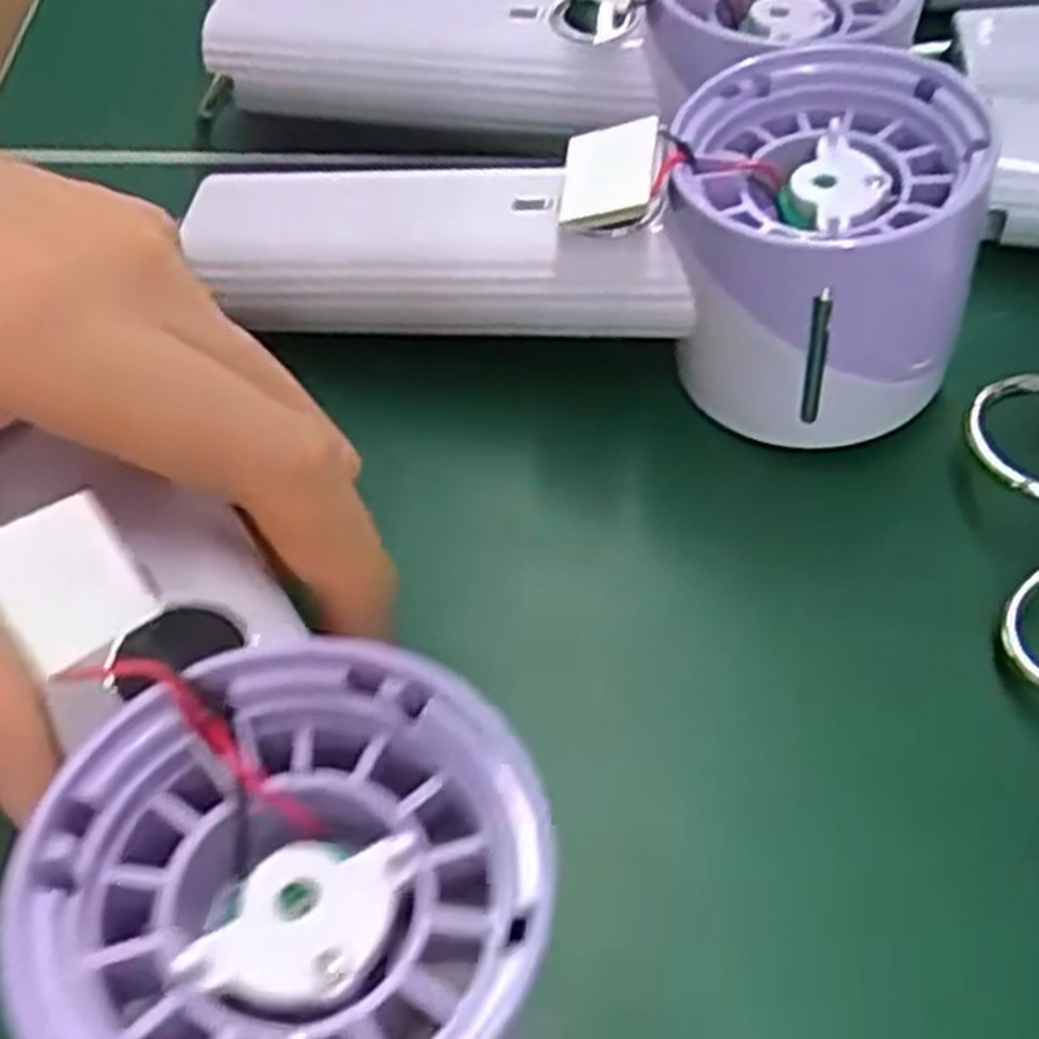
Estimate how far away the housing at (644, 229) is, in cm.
25.6
